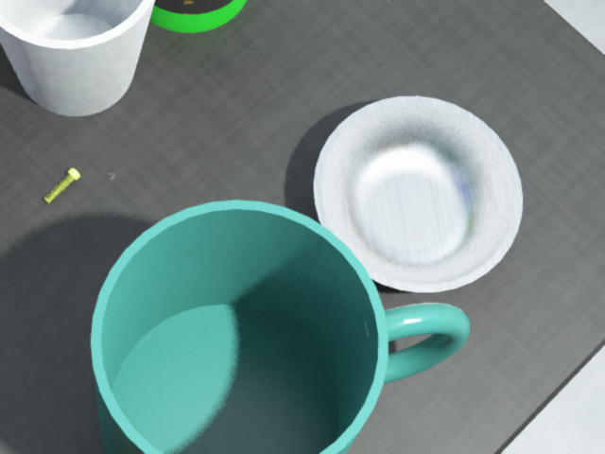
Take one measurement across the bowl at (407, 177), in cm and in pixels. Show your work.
Real size ≈ 7.9 cm
Opposite edges: (350, 115), (491, 268)
Size in the image = √((491 − 350)² + (268 − 115)²) = 208 px
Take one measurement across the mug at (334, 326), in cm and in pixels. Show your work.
Real size ≈ 12.5 cm
Opposite edges: (92, 326), (469, 326)
Size in the image = 469 − 92 = 377 px
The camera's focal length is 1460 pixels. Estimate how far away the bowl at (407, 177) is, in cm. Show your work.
Distance = focal length × real size ÷ size in the image = 1460 × 7.9 ÷ 208 = 55.5 cm
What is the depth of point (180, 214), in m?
0.452
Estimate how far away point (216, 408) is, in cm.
53.2
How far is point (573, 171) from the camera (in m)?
0.585
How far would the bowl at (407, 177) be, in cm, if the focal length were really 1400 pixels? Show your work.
Distance = focal length × real size ÷ size in the image = 1400 × 7.9 ÷ 208 = 53.2 cm
